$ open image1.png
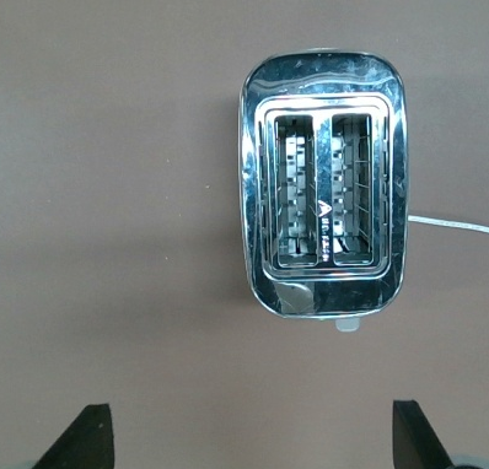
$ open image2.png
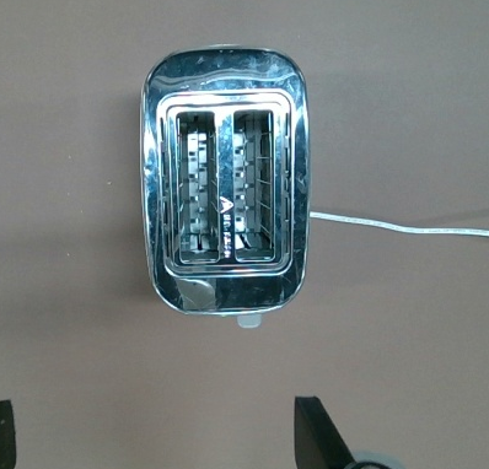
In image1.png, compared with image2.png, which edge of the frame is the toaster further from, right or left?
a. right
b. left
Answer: b
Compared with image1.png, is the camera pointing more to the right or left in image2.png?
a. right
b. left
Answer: a
